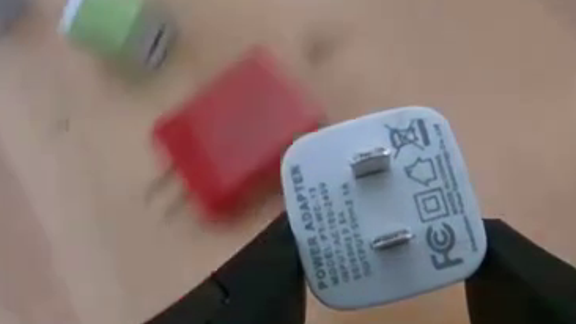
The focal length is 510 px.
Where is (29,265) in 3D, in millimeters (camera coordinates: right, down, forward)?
(-110, 44, 233)

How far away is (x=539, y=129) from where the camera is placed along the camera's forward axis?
19.2cm

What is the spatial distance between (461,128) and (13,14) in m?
0.228

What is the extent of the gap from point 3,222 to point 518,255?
230 millimetres

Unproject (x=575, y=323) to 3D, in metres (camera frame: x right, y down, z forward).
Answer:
(0.035, 0.020, 0.060)

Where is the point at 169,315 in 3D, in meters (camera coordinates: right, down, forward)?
(-0.015, 0.019, 0.067)

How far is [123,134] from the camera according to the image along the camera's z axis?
0.238 meters

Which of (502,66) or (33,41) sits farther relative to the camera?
(33,41)

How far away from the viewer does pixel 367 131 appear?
0.088 m

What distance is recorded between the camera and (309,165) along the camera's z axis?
0.089m

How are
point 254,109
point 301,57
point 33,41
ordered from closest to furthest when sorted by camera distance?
point 254,109 → point 301,57 → point 33,41

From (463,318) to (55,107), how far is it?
0.203 m

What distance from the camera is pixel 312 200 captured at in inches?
3.47

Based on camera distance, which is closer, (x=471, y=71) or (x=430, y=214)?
(x=430, y=214)

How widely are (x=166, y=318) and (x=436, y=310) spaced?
14.3 cm

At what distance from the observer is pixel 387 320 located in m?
0.189

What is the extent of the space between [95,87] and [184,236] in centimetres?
8.7

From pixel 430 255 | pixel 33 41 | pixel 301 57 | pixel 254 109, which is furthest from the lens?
pixel 33 41

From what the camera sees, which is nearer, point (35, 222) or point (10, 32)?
point (35, 222)

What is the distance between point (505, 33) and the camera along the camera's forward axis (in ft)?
0.673

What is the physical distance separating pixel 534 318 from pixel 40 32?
0.871ft

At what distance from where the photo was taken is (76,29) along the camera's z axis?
224mm

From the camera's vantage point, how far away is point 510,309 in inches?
3.02
